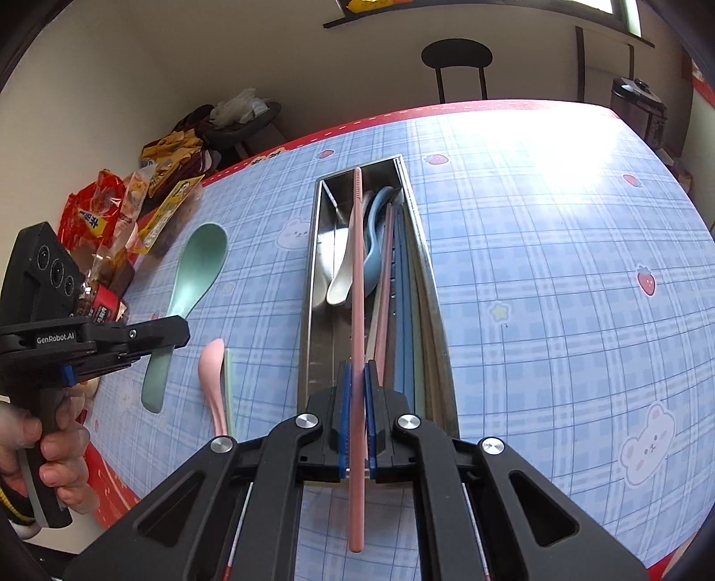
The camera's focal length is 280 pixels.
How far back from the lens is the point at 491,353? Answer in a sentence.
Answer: The point at 491,353 lies at roughly 17.6 centimetres from the camera.
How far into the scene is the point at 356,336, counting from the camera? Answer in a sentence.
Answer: The distance from the camera to the point at 356,336 comes out to 13.1 centimetres.
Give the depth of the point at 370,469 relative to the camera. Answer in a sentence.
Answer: The estimated depth of the point at 370,469 from the camera is 6.7 centimetres.
